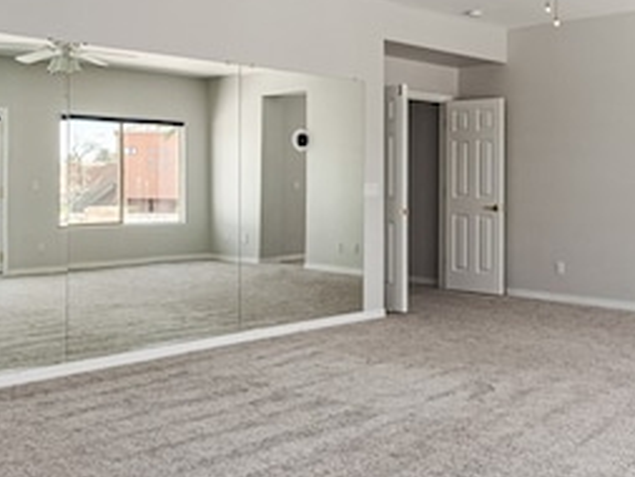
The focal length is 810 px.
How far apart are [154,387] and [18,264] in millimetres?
1203

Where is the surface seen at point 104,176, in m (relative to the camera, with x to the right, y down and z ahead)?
(-1.40, -0.43, 5.70)

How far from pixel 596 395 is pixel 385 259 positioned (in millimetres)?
3234

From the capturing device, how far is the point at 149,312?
235 inches

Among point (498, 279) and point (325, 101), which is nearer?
point (325, 101)

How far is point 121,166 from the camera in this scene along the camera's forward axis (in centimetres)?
578

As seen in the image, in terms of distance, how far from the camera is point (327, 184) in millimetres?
6904

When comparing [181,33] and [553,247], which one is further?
[553,247]

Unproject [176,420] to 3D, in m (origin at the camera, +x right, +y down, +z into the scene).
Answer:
(-0.70, 0.92, 4.40)

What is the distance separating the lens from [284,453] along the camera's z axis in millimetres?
3830

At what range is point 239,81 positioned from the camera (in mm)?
6235

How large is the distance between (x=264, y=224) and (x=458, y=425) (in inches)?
112

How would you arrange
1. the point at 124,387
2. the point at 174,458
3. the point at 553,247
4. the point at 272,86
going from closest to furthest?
the point at 174,458 < the point at 124,387 < the point at 272,86 < the point at 553,247

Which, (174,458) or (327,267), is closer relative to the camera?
(174,458)

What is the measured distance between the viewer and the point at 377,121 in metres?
7.13

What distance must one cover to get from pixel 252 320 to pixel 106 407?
6.34ft

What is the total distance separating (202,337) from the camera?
20.3ft

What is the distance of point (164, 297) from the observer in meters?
6.11

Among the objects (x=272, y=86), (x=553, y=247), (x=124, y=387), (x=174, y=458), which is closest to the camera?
(x=174, y=458)

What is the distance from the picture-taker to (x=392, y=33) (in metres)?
7.27

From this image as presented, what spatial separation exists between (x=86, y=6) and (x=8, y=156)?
1.07 meters

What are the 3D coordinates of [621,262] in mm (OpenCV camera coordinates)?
(2890, 227, 7436)

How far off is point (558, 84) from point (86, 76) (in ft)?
15.0
